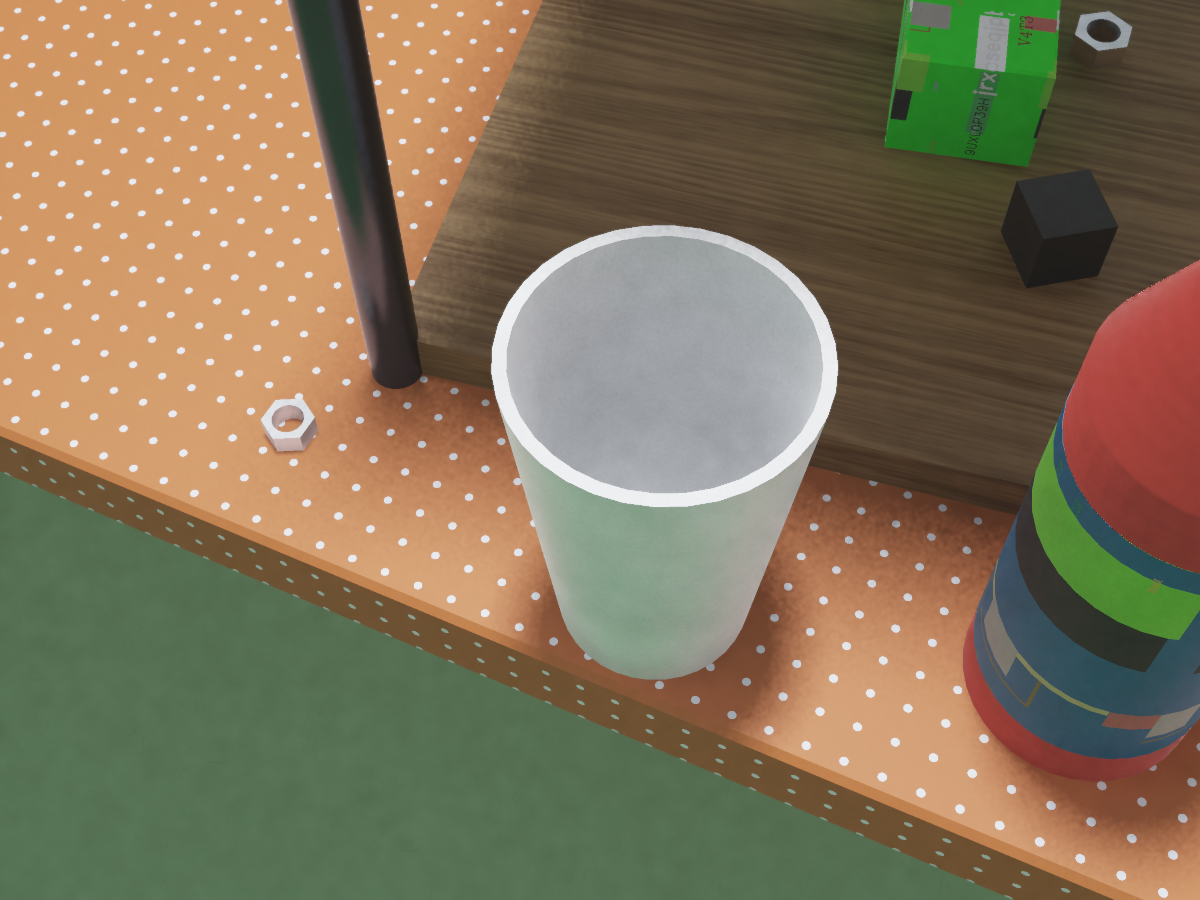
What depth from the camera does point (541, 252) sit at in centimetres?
44.9

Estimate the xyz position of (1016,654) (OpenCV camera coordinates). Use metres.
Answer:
(0.094, 0.046, 0.355)

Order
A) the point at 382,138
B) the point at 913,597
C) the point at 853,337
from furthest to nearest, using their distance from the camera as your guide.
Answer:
the point at 853,337, the point at 913,597, the point at 382,138

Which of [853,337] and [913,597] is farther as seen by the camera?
[853,337]

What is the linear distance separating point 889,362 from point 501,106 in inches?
5.77

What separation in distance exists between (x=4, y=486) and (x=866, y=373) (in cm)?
122.8

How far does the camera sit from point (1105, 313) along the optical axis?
436mm

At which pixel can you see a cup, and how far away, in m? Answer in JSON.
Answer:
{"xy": [660, 413], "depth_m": 0.384}

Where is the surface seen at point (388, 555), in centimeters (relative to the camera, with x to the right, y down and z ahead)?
(-5.6, 2.8, 41.4)

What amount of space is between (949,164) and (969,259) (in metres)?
0.036

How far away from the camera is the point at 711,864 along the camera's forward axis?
50.21 inches

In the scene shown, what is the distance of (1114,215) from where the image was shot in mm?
455

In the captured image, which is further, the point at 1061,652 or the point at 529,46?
the point at 529,46

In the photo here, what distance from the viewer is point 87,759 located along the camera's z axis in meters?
1.328

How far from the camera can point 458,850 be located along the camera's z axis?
50.53 inches

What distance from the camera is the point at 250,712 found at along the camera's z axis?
1350mm

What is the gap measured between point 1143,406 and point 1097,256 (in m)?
0.169

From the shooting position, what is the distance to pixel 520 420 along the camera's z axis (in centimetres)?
31.2
